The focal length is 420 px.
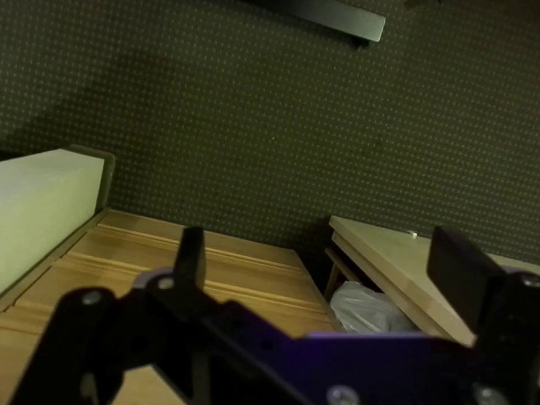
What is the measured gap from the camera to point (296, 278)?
3.876ft

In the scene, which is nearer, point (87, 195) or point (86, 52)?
point (87, 195)

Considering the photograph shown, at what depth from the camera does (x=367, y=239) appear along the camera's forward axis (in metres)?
1.204

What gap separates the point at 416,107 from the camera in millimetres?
1441

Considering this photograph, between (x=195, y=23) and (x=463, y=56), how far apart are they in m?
0.882

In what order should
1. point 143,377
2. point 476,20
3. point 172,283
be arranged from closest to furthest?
1. point 172,283
2. point 143,377
3. point 476,20

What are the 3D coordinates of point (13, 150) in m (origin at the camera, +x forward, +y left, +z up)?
(1.270, 0.810, 0.165)

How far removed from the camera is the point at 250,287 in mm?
1029

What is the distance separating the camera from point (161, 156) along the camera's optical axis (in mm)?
1349

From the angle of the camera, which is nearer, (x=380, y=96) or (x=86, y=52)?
(x=86, y=52)

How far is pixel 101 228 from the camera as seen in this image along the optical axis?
3.771 ft

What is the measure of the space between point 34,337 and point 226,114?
925 millimetres

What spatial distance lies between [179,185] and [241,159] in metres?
0.223

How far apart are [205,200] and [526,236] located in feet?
3.863

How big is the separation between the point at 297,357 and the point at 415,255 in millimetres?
1163

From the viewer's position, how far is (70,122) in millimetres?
1280

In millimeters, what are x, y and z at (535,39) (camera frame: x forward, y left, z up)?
(1454, -877, 540)

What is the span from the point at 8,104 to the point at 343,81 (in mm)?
1056

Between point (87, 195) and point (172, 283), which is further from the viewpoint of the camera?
point (87, 195)

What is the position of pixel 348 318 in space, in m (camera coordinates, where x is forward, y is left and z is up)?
(0.966, -0.176, -0.263)

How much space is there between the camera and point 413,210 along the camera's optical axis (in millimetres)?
1518

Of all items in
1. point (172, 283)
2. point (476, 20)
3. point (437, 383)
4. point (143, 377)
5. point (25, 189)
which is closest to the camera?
point (437, 383)

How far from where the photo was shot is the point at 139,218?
135.4 centimetres
